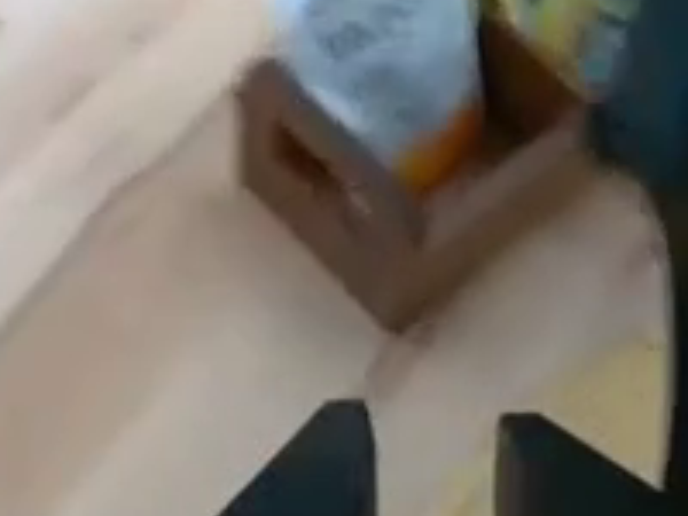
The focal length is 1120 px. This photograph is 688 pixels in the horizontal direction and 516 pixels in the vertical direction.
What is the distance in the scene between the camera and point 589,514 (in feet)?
0.269

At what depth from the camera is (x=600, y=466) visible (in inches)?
3.60

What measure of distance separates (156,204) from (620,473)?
296 mm

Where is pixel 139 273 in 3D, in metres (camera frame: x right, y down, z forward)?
(-0.066, 0.005, 0.358)

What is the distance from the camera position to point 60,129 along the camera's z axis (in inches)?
15.04

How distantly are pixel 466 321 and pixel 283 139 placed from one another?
0.086 meters

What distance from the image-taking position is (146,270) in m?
0.359

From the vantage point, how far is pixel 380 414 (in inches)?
13.46

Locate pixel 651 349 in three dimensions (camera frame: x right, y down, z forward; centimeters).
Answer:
(9.9, 2.9, 36.0)

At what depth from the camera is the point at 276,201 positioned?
1.136 feet

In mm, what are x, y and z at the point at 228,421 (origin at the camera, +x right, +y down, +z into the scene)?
(-35, 49, 336)

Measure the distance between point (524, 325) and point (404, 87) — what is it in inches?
3.43

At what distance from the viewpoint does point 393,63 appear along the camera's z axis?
1.080 ft

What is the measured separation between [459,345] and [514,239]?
43 millimetres

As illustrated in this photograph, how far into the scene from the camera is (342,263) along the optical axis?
33.6 cm

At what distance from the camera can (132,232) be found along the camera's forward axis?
1.198ft
